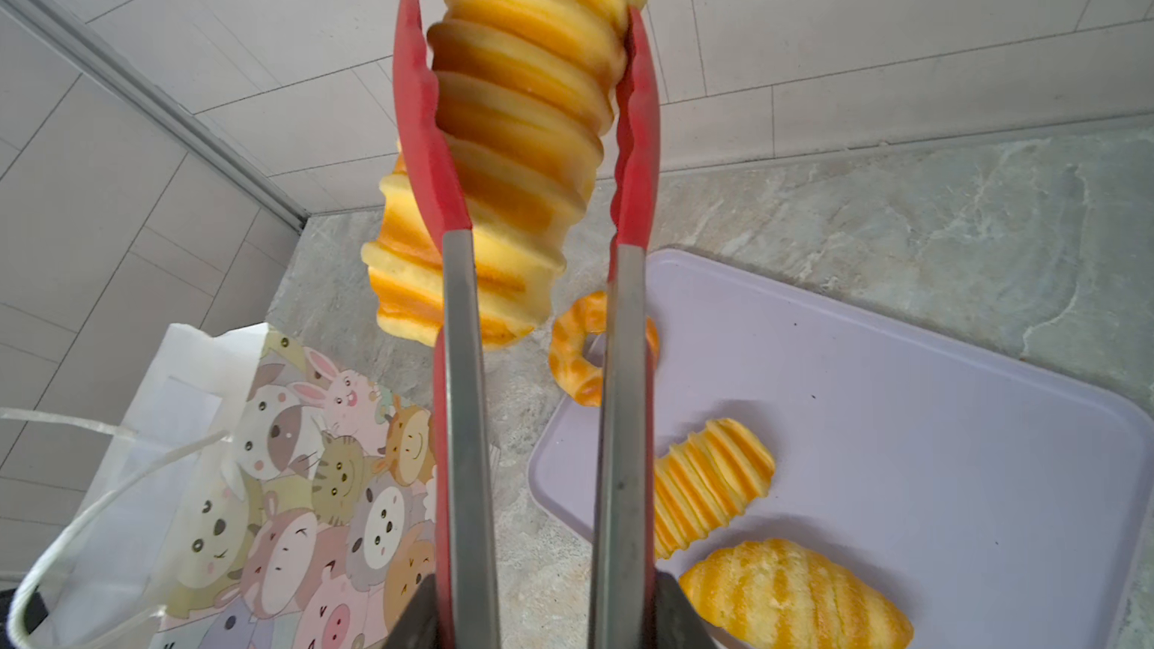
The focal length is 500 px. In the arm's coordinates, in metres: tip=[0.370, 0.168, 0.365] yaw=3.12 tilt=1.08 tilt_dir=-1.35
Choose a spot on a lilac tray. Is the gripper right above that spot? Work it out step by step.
Lilac tray: pixel (970, 474)
Spot straight below the gripper: (540, 606)
Gap right in the image ≈ 0.176 m
Gap up in the image ≈ 0.089 m
Image right, in the arm's axes = (cos(yaw), sin(yaw)) = (cos(3.12), sin(3.12)) = (-1.000, 0.022)
Image up, in the arm's axes = (-sin(yaw), cos(yaw)) = (-0.022, -1.000)
Move = gap right × image right + gap up × image up = 0.176 × (-1.000, 0.022) + 0.089 × (-0.022, -1.000) = (-0.178, -0.085) m
New position = tip + move = (0.370, 0.168) + (-0.178, -0.085) = (0.192, 0.083) m
Distance to move = √((-0.178)² + (-0.085)²) = 0.197 m
Lined up (within 0.02 m)? 0.197 ≥ 0.02, so no
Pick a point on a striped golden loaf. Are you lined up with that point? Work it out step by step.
Striped golden loaf: pixel (790, 602)
Spot straight below the gripper: (540, 606)
Gap right in the image ≈ 0.043 m
Gap up in the image ≈ 0.017 m
Image right, in the arm's axes = (cos(yaw), sin(yaw)) = (cos(3.12), sin(3.12)) = (-1.000, 0.022)
Image up, in the arm's axes = (-sin(yaw), cos(yaw)) = (-0.022, -1.000)
Move = gap right × image right + gap up × image up = 0.043 × (-1.000, 0.022) + 0.017 × (-0.022, -1.000) = (-0.043, -0.016) m
New position = tip + move = (0.370, 0.168) + (-0.043, -0.016) = (0.327, 0.152) m
Distance to move = √((-0.043)² + (-0.016)²) = 0.046 m
Lined up (within 0.02 m)? 0.046 ≥ 0.02, so no
